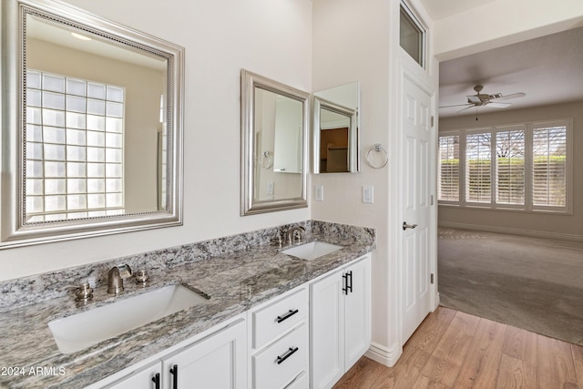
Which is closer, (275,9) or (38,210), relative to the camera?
(38,210)

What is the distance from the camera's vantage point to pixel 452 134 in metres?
6.84

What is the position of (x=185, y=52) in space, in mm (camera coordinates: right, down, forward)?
(-568, -761, 1485)

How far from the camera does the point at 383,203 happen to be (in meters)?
1.91

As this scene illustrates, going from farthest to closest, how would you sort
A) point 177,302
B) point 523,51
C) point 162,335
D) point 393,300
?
point 523,51 → point 393,300 → point 177,302 → point 162,335

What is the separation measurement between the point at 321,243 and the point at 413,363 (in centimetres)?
106

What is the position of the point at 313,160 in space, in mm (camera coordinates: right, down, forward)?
(184, -278, 2283)

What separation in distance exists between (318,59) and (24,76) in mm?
1868

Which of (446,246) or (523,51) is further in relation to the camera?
(446,246)

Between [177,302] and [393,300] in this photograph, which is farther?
[393,300]

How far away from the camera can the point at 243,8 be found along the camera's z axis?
178 cm

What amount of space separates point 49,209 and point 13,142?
0.27m

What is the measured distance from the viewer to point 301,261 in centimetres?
157

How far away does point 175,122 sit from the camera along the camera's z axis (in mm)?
1433

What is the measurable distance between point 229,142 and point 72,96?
30.5 inches

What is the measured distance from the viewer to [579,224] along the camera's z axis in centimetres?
546

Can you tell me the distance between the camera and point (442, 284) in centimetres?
336

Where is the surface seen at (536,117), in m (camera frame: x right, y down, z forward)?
(5.13, -1.60, 5.79)

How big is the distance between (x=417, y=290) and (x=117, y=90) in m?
2.55

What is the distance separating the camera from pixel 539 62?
360 centimetres

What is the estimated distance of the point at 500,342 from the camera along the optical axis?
2.21m

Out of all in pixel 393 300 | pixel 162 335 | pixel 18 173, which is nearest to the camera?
pixel 162 335

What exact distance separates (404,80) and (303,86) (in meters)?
0.77
